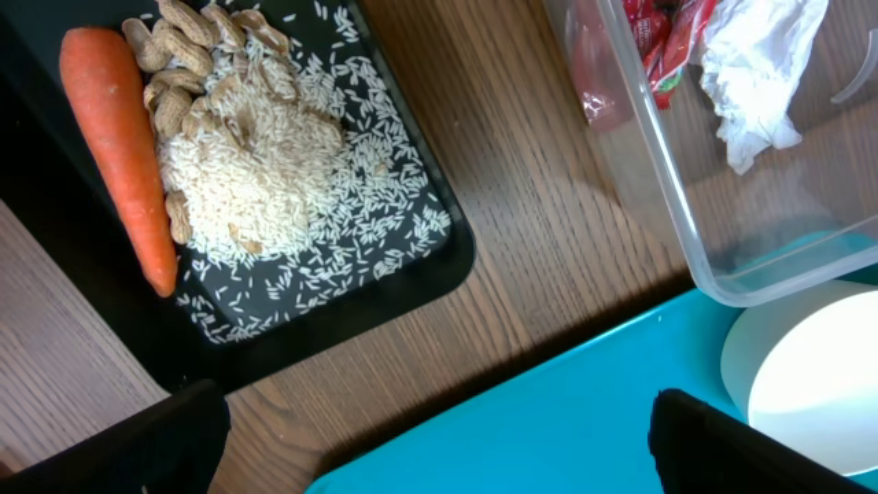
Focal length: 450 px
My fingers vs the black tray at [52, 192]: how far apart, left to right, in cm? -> 19.7 cm to the left
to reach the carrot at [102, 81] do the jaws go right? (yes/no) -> no
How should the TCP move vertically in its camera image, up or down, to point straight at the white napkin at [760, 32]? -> up
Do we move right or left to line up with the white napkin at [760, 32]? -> right
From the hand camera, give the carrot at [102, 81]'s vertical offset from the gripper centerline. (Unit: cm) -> 5.2 cm up
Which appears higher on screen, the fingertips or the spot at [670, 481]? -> the fingertips
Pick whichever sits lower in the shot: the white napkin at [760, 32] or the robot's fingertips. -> the robot's fingertips
